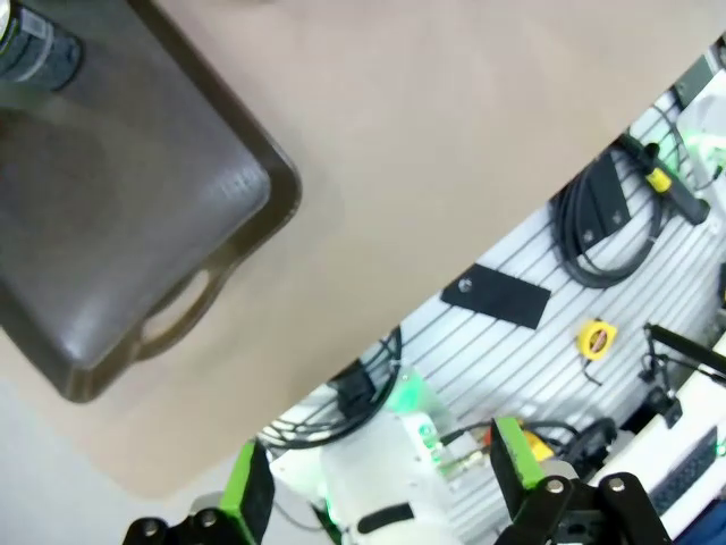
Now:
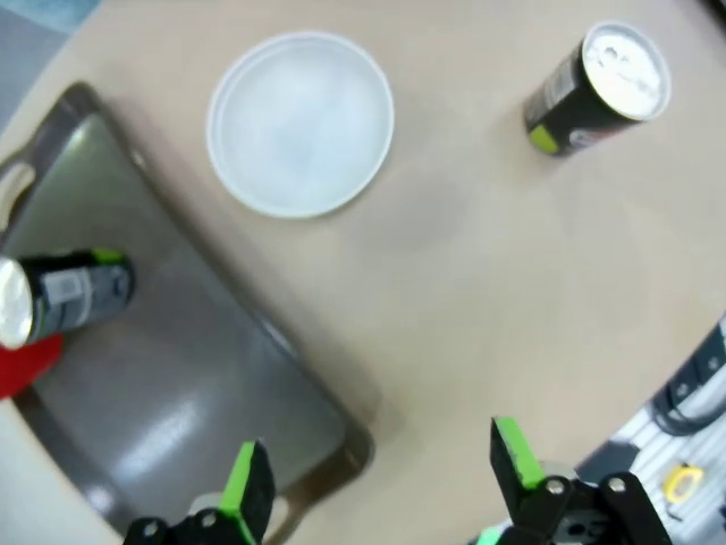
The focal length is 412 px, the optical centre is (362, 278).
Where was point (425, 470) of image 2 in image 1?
[349, 233]
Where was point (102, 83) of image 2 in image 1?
out of view
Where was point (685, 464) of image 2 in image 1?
[598, 319]
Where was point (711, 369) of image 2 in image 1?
[616, 223]
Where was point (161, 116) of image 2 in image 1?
out of view
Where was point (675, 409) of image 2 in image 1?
[584, 256]
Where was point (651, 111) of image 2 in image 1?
out of view
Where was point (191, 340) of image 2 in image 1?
[129, 104]
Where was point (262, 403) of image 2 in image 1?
[191, 161]
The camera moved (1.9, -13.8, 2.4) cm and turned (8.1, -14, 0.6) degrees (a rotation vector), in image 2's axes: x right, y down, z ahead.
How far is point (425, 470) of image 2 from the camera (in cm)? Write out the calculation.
Match in image 1: (349, 233)
Lens distortion: too large to triangulate
Depth by eye ≈ 29.2 cm
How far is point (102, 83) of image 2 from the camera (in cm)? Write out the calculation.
Match in image 1: out of view, so can't triangulate
Depth by eye ≈ 27.8 cm
